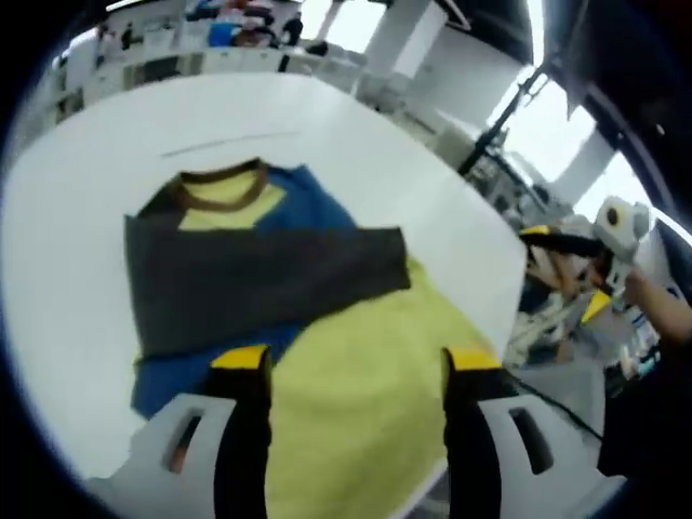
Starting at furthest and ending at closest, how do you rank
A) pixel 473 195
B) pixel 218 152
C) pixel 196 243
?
1. pixel 473 195
2. pixel 218 152
3. pixel 196 243

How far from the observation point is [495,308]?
0.338 metres

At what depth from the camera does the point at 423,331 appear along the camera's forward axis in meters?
0.251

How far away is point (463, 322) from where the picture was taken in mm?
284

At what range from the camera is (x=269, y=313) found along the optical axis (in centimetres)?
18.9

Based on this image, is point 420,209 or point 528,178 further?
point 528,178

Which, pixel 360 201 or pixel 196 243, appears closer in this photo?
pixel 196 243

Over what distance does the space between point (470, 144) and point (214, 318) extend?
2259mm

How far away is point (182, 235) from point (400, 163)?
1.588 feet

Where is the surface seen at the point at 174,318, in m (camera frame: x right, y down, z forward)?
(-0.153, 0.056, 0.145)

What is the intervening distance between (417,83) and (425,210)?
16.016 feet

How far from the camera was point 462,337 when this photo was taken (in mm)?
266

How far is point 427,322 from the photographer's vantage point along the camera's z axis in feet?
0.858

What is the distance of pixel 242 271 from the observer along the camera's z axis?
204mm

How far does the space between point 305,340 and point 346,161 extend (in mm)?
347

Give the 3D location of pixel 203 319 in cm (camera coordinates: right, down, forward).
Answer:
(-12.9, 5.7, 15.9)

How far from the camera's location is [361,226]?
298mm
